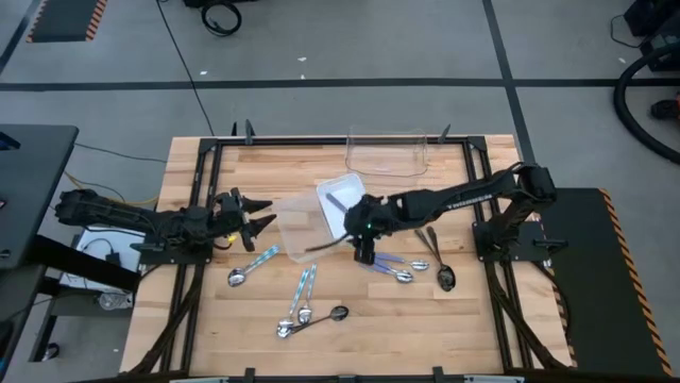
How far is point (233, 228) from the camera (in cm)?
86.0
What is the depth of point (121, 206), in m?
0.810
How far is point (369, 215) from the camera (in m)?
0.722
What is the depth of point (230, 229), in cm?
85.9
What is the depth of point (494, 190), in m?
0.663
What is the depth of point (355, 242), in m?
0.857
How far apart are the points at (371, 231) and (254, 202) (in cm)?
32.1
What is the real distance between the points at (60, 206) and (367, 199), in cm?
74.4
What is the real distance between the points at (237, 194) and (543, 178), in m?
0.716
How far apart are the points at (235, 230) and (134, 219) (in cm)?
23.5
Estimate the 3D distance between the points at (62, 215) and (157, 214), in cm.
20.8
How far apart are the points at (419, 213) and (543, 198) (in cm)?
24.4
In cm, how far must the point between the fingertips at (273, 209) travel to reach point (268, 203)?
2.4
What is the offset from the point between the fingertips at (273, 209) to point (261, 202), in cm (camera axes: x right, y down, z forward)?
-3.2, -1.7, 0.1
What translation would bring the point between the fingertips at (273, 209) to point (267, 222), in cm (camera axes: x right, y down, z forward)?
-1.2, 3.5, -2.2
